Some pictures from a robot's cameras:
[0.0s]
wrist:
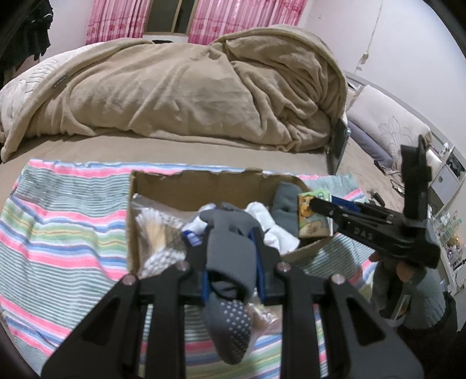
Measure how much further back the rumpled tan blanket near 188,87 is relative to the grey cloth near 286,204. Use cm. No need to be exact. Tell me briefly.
About 12 cm further away.

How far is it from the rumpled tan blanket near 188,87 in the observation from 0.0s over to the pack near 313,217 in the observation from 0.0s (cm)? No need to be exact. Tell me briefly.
38 cm or so.

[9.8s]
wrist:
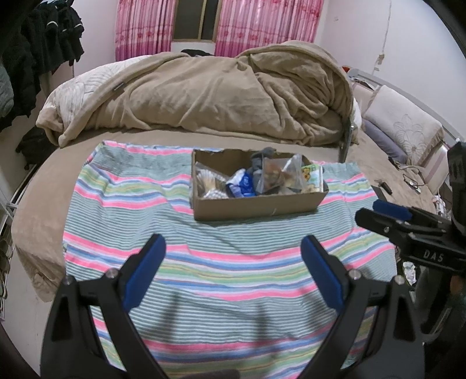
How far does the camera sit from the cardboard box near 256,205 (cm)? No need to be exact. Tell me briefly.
29 cm.

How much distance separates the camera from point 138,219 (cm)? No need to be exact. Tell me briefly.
I'd say 29 cm.

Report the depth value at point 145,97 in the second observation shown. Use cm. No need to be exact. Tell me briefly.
Looks like 46 cm.

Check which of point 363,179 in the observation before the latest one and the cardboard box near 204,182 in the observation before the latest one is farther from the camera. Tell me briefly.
Point 363,179 in the observation before the latest one sits farther back.

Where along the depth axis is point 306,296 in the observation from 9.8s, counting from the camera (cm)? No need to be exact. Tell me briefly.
Maybe 22 cm.

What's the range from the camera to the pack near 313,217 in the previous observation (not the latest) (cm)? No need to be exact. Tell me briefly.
I'd estimate 22 cm.

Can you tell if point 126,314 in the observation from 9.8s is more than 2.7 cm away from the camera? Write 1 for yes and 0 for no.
1

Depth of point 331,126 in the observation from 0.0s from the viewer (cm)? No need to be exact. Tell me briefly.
About 60 cm from the camera.

